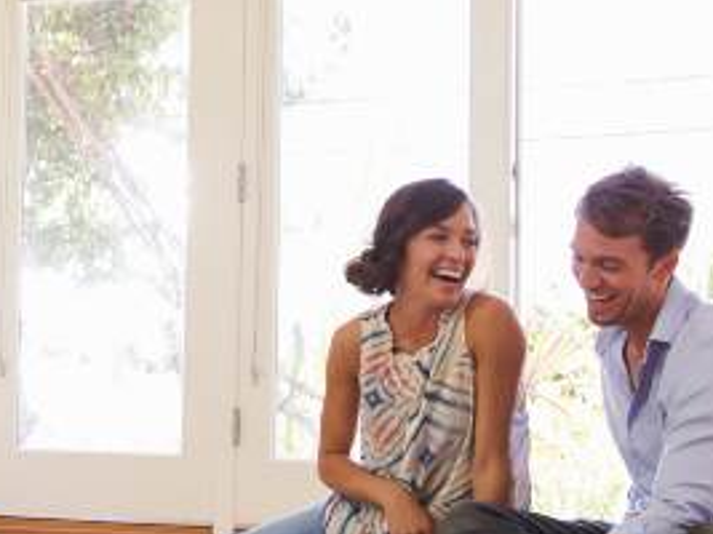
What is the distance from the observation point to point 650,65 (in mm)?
8768

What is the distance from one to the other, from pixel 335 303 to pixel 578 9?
320cm

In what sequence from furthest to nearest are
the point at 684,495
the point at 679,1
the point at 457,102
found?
the point at 679,1, the point at 457,102, the point at 684,495

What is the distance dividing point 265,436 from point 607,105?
344 centimetres

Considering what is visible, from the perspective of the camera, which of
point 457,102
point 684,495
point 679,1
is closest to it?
point 684,495

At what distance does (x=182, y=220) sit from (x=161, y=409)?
2.11 feet

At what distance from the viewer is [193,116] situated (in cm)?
614

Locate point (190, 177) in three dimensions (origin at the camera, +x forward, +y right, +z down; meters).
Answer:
(6.13, -0.55, -0.30)

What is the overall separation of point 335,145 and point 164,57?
2.30 ft

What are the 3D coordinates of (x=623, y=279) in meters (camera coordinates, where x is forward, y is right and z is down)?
(3.09, 0.43, 0.02)

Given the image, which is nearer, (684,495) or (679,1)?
(684,495)

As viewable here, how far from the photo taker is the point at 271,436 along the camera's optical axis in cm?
597

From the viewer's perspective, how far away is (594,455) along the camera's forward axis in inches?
325

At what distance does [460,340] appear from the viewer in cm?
335

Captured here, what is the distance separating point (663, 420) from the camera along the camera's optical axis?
311cm

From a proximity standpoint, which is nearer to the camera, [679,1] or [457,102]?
[457,102]

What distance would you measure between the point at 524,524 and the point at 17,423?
11.1 feet

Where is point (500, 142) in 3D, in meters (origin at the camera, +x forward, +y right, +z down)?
(5.79, 0.44, -0.38)

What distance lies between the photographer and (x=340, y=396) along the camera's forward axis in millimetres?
3535

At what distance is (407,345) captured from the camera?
345cm

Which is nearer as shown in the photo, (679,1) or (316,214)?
(316,214)

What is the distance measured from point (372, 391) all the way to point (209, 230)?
8.87ft

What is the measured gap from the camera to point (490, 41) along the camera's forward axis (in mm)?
5834
